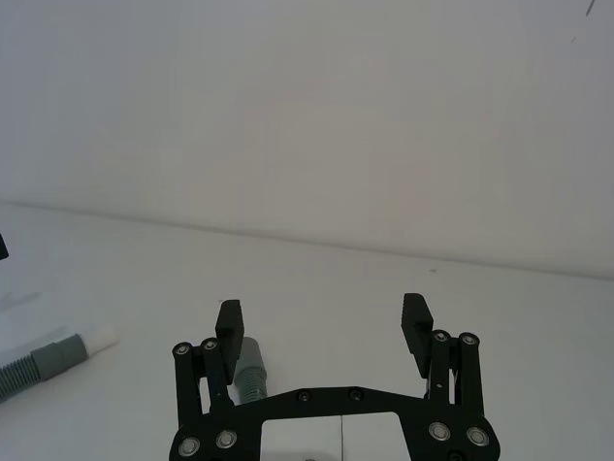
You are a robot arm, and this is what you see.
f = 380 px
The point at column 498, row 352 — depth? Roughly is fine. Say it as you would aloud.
Sixteen inches.
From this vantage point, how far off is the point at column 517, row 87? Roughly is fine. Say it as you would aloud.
Eighteen inches.
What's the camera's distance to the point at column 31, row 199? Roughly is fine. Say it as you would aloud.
Twenty-six inches.
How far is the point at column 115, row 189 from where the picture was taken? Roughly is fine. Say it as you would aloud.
Twenty-five inches.
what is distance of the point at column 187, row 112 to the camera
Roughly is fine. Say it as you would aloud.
Twenty-two inches.
